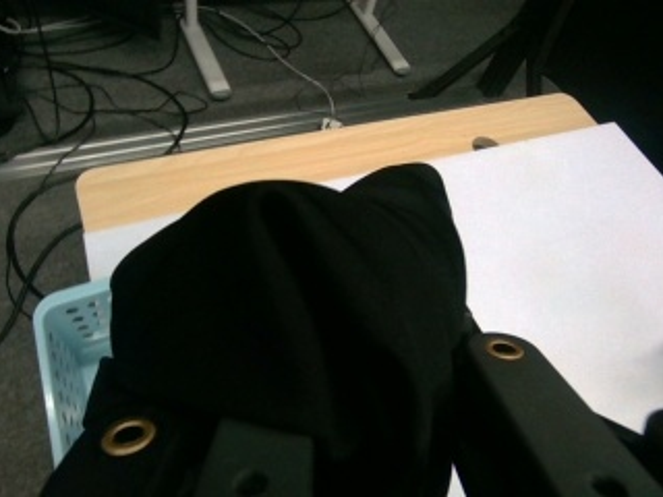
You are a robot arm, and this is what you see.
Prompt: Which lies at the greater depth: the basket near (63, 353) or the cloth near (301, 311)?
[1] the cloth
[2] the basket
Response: 2

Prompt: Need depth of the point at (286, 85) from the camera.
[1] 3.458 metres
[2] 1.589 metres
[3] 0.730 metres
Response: 2

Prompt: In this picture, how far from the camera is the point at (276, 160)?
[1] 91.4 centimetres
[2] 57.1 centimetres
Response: 2

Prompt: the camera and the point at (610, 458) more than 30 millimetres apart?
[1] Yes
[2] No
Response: 1

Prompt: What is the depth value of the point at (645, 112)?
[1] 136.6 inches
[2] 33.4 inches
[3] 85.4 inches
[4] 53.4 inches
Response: 4

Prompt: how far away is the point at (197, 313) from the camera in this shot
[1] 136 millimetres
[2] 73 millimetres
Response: 2

